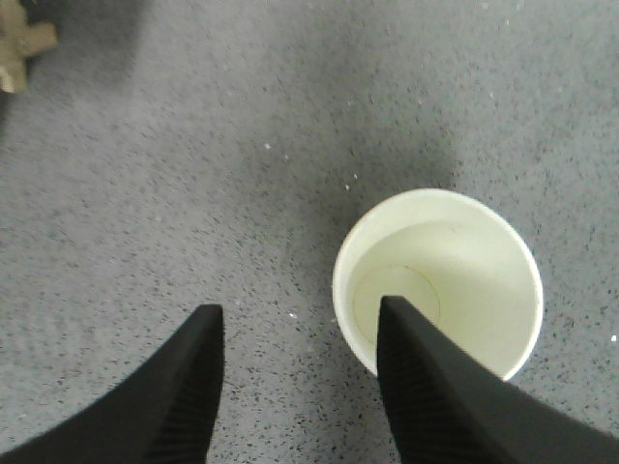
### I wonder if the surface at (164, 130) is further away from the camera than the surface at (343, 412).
yes

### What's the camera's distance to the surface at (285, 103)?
~37.3 centimetres

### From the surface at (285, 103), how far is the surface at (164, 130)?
~9.7 centimetres

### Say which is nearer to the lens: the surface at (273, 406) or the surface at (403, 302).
the surface at (403, 302)

